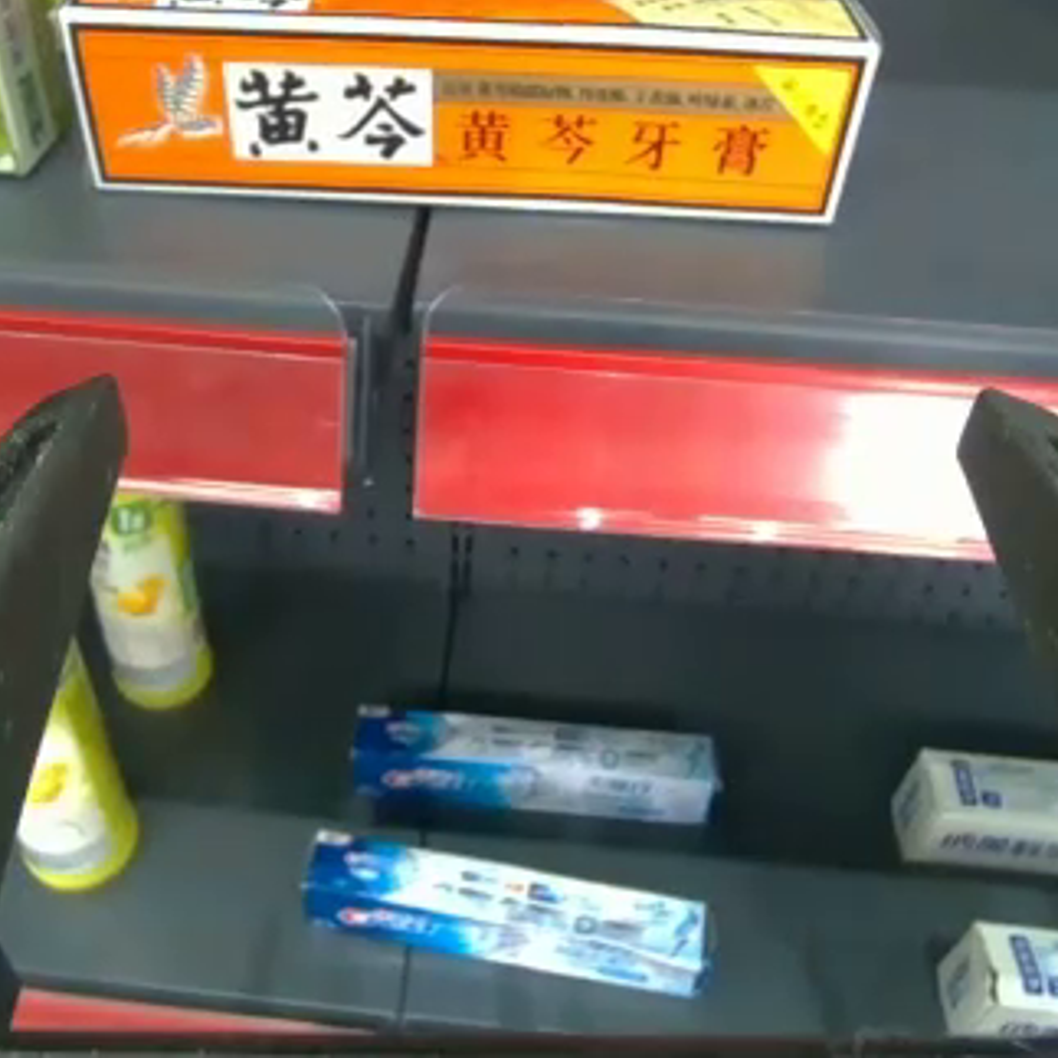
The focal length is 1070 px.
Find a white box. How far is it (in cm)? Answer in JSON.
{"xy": [994, 810], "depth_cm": 55.6}
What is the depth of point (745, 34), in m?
0.24
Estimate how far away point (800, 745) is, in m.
0.63
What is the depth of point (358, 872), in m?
0.53
